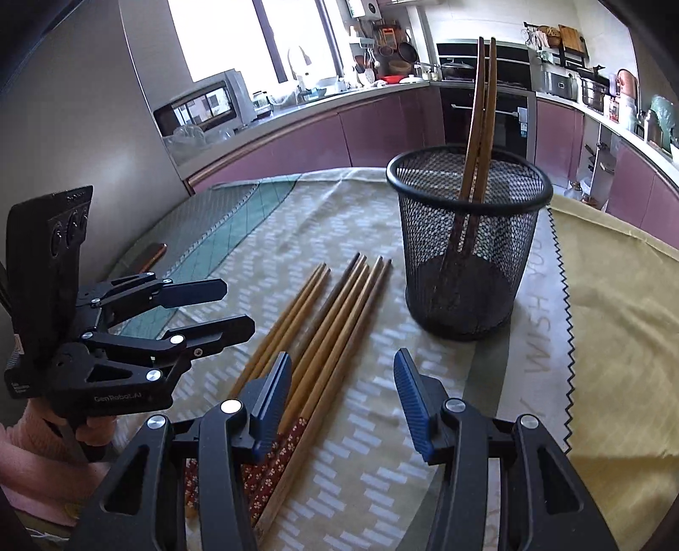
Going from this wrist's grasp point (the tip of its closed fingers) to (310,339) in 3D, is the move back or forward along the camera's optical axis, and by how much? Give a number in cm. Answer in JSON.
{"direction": "forward", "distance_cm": 5.0}

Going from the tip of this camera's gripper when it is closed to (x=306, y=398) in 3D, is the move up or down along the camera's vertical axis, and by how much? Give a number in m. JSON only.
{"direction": "down", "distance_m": 0.028}

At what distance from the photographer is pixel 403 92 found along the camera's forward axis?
1306 millimetres

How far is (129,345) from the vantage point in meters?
0.098

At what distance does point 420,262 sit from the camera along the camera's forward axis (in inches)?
5.36

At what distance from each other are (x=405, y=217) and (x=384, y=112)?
149.5 centimetres

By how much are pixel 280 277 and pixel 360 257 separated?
76 millimetres

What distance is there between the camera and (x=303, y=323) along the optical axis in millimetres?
191

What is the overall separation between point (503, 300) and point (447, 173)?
0.085m

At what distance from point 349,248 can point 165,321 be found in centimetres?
21.0

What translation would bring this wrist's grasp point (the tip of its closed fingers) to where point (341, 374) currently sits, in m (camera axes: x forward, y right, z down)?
(0.026, -0.001, 0.013)

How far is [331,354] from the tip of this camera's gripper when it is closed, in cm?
3.6

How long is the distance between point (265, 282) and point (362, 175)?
19.5cm

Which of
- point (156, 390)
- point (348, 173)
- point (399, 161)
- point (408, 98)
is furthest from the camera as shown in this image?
point (408, 98)

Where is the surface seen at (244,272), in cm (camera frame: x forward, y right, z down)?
(25.7, -10.0, -2.2)

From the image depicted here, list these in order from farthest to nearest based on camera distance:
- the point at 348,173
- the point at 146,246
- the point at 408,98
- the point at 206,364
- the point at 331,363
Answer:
1. the point at 408,98
2. the point at 146,246
3. the point at 348,173
4. the point at 206,364
5. the point at 331,363

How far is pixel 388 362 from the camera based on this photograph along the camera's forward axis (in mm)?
156

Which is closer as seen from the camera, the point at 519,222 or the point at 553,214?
the point at 519,222

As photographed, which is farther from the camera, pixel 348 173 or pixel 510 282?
pixel 348 173

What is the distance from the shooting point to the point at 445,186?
143 millimetres

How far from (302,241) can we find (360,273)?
87 mm

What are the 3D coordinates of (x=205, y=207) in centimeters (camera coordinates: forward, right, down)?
(42.9, -25.8, -16.3)

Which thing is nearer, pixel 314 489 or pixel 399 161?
pixel 314 489

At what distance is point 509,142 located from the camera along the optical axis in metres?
1.537

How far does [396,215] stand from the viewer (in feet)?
0.867

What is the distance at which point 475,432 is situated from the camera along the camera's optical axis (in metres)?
0.062

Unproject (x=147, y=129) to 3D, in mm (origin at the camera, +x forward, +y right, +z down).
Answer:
(352, -413, -350)
